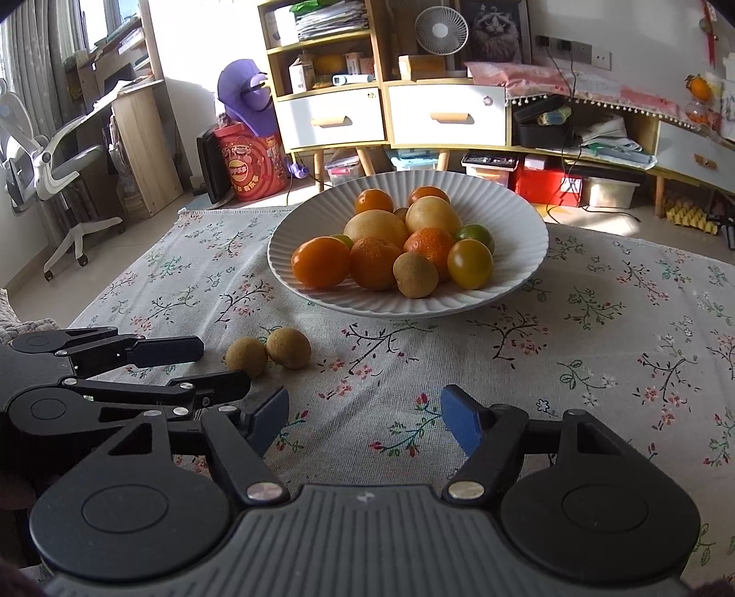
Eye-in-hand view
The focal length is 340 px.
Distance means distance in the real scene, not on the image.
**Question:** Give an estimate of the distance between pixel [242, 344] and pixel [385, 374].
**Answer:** ~3 in

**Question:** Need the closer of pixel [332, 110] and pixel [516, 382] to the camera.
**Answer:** Pixel [516, 382]

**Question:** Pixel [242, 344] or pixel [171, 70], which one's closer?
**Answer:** Pixel [242, 344]

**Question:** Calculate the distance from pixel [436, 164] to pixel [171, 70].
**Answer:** ~55 in

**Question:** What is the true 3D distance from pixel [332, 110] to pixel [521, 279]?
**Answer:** ~41 in

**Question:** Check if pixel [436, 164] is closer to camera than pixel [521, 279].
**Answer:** No

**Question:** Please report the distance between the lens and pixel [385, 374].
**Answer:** ~7 in

